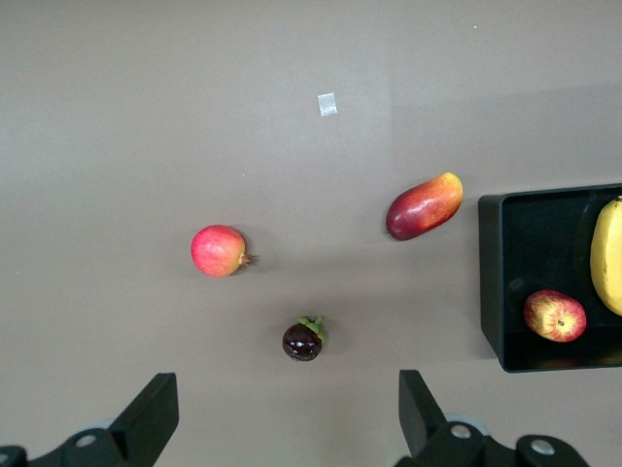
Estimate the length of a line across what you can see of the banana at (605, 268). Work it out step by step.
True size ≈ 14.6 cm
Edges: (605, 205), (605, 305)
Apparent size = 305 - 205 = 100 px
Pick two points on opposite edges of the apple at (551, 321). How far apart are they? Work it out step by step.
True size ≈ 6.6 cm
Edges: (544, 336), (565, 295)
Apparent size = sqrt((565 - 544)^2 + (336 - 295)^2) = 46 px
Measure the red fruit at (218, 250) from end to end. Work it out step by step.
True size ≈ 7.6 cm
Edges: (195, 262), (242, 238)
Apparent size = sqrt((242 - 195)^2 + (262 - 238)^2) = 53 px
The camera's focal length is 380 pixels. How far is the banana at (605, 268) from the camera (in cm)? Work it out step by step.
Depth = focal length * true size / apparent size = 380 * 14.6 / 100 = 55.5 cm
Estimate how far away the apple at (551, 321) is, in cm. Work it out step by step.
Depth = focal length * true size / apparent size = 380 * 6.6 / 46 = 54.5 cm
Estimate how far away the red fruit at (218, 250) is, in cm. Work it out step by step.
Depth = focal length * true size / apparent size = 380 * 7.6 / 53 = 54.5 cm
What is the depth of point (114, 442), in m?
0.104
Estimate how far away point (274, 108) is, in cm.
55.6
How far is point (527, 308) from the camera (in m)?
0.554
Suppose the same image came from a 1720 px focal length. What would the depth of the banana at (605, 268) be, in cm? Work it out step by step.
Depth = focal length * true size / apparent size = 1720 * 14.6 / 100 = 251.1 cm
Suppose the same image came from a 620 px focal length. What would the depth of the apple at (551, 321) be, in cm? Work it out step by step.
Depth = focal length * true size / apparent size = 620 * 6.6 / 46 = 89.0 cm
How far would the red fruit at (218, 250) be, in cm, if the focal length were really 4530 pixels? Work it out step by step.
Depth = focal length * true size / apparent size = 4530 * 7.6 / 53 = 649.6 cm
